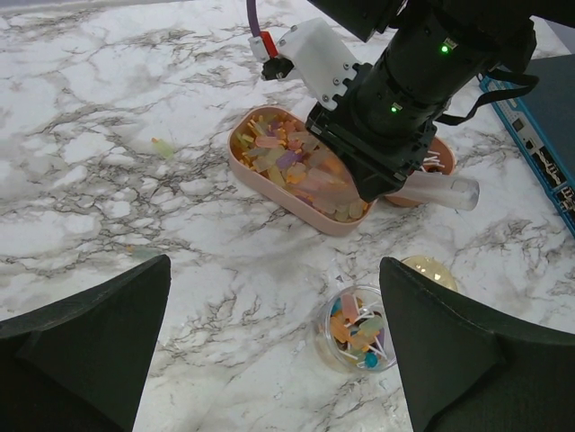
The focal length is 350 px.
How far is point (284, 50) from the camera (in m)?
0.274
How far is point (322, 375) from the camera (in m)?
0.366
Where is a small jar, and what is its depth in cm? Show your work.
Pixel: (372, 357)
Opposite edges: (341, 291), (360, 374)
Size in pixels = √((360 − 341)² + (374 − 291)²) = 85 px
Physical size ≈ 8.6 cm
Depth = focal length × physical size / size in pixels = 350 × 8.6 / 85 = 35.4 cm
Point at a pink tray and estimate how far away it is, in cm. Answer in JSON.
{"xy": [336, 229], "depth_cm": 40.7}
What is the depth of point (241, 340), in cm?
36.9
